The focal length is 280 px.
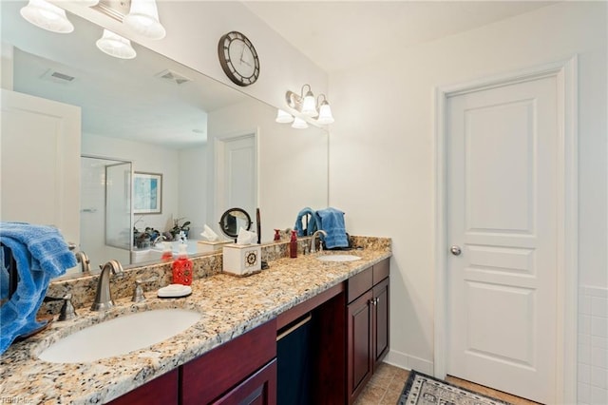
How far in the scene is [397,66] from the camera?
7.40 feet

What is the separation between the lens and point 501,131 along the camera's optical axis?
6.31 ft

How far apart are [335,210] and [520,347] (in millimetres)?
1557

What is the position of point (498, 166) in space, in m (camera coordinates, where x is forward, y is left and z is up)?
(1.93, -1.34, 0.25)

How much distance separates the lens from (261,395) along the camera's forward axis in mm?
990

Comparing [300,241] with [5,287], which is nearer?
[5,287]

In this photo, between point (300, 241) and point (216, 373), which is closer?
point (216, 373)

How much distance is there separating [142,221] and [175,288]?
0.35 meters

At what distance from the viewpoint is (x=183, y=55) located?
1.40 metres

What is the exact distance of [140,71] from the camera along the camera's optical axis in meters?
1.24

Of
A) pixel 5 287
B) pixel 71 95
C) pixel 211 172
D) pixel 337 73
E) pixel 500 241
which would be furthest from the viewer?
pixel 337 73

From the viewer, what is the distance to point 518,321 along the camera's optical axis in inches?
73.6

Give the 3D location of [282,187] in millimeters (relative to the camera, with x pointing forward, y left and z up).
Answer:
(2146, 164, 113)

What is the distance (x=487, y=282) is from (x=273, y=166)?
1.74 metres

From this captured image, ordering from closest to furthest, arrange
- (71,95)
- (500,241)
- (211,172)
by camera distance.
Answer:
(71,95) → (211,172) → (500,241)

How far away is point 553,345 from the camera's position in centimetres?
176

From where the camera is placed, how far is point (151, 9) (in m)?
1.13

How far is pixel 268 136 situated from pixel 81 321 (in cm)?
148

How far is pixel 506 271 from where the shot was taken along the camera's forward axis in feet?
6.26

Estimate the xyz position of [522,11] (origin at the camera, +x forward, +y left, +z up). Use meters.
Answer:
(1.79, -1.40, 1.22)

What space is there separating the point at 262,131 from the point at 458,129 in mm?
1439

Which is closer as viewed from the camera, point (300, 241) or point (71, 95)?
point (71, 95)

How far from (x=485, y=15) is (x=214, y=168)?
2.01 m
